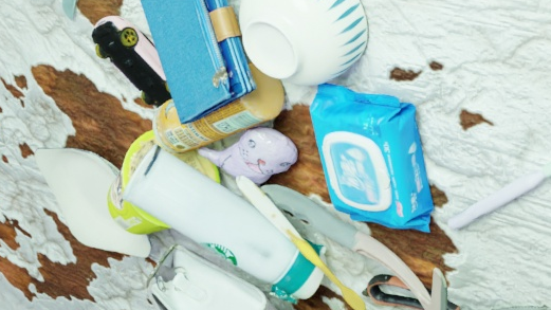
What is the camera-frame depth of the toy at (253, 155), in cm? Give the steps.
Edges: (198, 150), (297, 159)
Actual size parallel to the image plane ≈ 10.1 cm
Size in the image = sqrt((297 - 198)^2 + (159 - 150)^2) = 99 px
Focal length ≈ 970 px
Depth = focal length * actual size / size in the image = 970 * 10.1 / 99 = 99.0 cm
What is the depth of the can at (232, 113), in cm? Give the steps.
Edges: (155, 141), (281, 82)
Actual size parallel to the image plane ≈ 13.8 cm
Size in the image = sqrt((281 - 155)^2 + (141 - 82)^2) = 139 px
Depth = focal length * actual size / size in the image = 970 * 13.8 / 139 = 96.3 cm
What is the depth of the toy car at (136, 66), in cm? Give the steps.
Edges: (96, 23), (170, 97)
Actual size parallel to the image plane ≈ 11.1 cm
Size in the image = sqrt((170 - 96)^2 + (97 - 23)^2) = 105 px
Depth = focal length * actual size / size in the image = 970 * 11.1 / 105 = 102.5 cm
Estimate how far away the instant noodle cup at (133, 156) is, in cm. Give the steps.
Edges: (118, 223), (197, 152)
Actual size parallel to the image plane ≈ 12.1 cm
Size in the image = sqrt((197 - 118)^2 + (223 - 152)^2) = 106 px
Depth = focal length * actual size / size in the image = 970 * 12.1 / 106 = 110.7 cm
